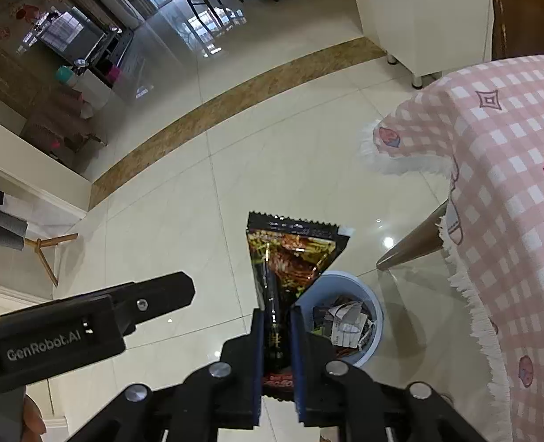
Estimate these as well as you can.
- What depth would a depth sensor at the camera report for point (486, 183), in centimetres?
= 13.8
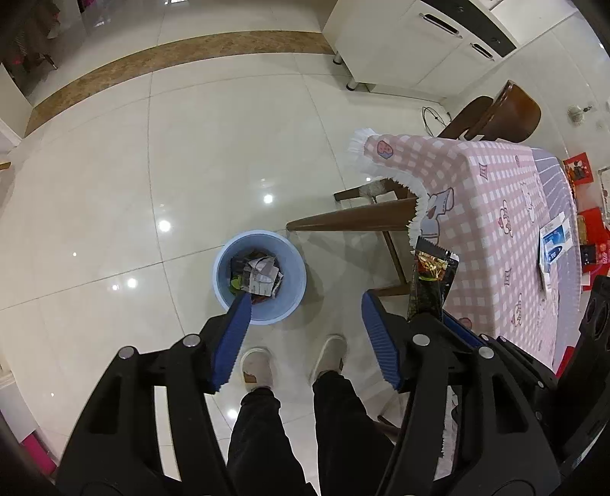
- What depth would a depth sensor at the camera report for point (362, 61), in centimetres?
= 91.8
